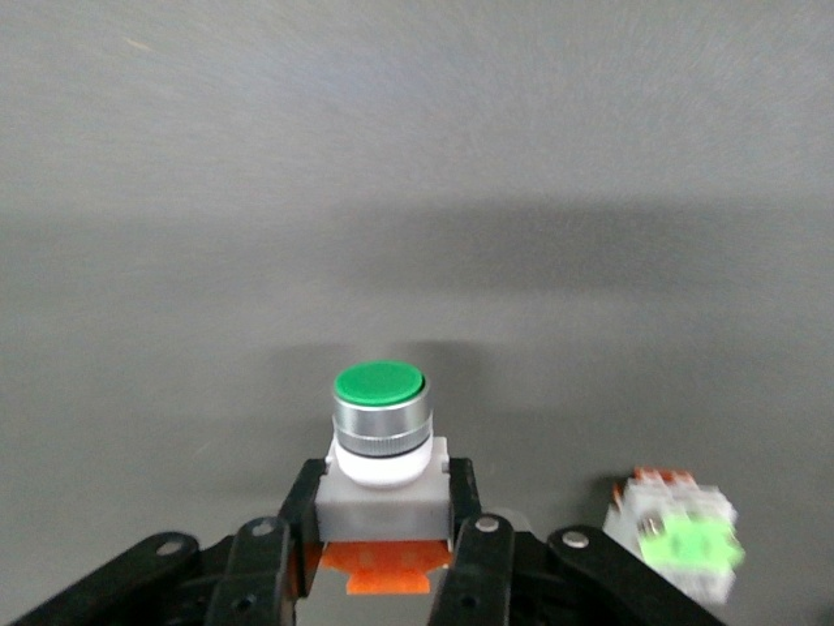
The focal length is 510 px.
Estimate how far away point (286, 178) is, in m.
0.166
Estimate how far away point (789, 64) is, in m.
0.154
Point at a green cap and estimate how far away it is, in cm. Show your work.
Location: (372, 384)
Edges: (334, 383), (424, 383)
Size in pixels = 424 − 334 = 90 px
Actual size ≈ 2.5 cm
Depth = focal length × actual size / size in pixels = 510 × 2.5 / 90 = 14.2 cm
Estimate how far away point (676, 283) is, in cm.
17.7
